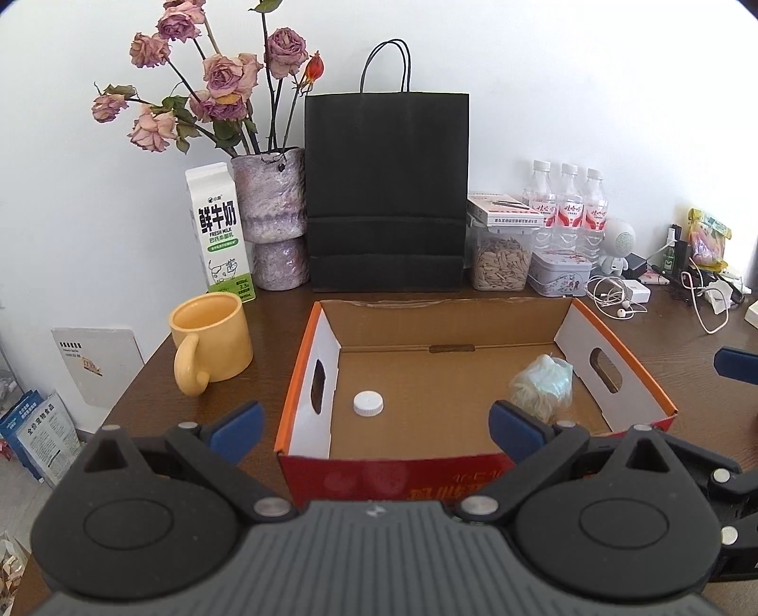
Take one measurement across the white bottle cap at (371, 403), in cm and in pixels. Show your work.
Physical span ≈ 3.1 cm
Endpoints: (353, 403), (383, 403)
Apparent span = 383 − 353 = 30 px
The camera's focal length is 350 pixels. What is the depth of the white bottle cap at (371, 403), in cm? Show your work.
Depth = focal length × physical span ÷ apparent span = 350 × 3.1 ÷ 30 = 36.2 cm
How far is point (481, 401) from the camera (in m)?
0.358
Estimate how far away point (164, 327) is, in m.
0.783
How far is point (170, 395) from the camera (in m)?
0.364
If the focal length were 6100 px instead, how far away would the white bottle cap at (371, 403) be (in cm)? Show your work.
Depth = focal length × physical span ÷ apparent span = 6100 × 3.1 ÷ 30 = 630.3 cm
